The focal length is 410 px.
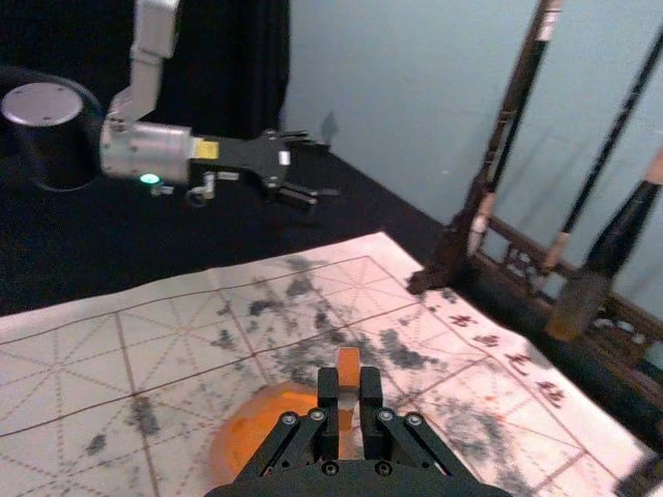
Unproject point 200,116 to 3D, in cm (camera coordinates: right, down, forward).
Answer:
(-30.8, -31.8, 97.6)

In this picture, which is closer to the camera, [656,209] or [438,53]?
[656,209]

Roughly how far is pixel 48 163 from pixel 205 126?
2.241ft

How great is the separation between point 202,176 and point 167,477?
0.258 m

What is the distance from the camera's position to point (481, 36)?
522mm

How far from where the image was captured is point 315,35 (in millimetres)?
851

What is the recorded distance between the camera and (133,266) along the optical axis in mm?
446

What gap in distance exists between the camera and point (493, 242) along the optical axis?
0.531 m

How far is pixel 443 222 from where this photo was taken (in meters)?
0.623

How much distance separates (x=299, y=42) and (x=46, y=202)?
24.75 inches

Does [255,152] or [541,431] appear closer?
[541,431]

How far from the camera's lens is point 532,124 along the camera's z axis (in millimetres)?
483

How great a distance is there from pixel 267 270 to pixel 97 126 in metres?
0.222

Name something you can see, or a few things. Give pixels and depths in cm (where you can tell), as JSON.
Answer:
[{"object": "orange dish", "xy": [260, 433]}, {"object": "block", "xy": [349, 386], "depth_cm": 14.9}]

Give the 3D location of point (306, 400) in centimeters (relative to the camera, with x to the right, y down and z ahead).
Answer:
(-1.7, 11.6, 31.1)

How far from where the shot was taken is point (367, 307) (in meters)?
0.438

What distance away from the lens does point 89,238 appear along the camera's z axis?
0.481 meters

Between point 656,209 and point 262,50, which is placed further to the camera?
point 262,50
